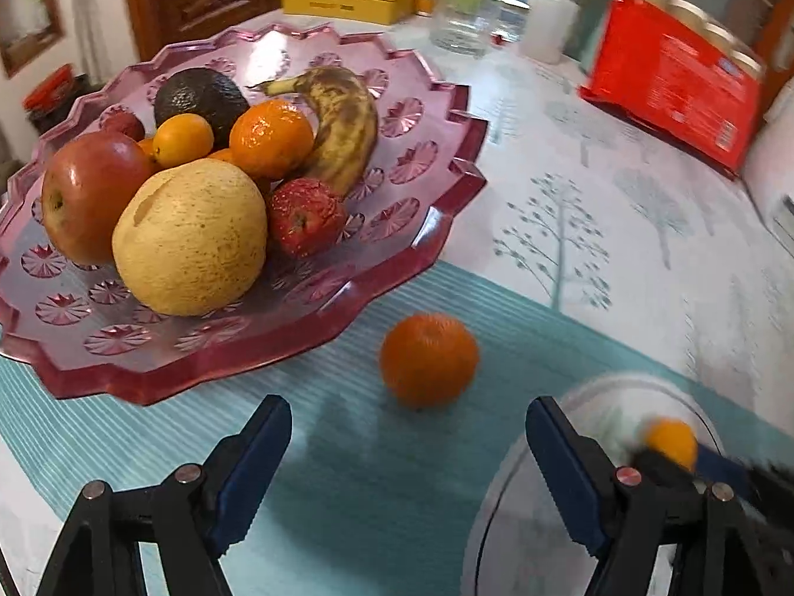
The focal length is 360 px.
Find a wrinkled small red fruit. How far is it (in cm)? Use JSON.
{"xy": [306, 217], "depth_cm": 13.6}
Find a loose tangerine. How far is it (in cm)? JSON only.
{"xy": [428, 361], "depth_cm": 13.4}
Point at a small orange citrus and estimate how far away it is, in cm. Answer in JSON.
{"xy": [183, 140], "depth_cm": 14.8}
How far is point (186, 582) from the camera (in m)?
0.041
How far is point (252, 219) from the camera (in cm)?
12.2
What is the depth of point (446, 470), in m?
0.144
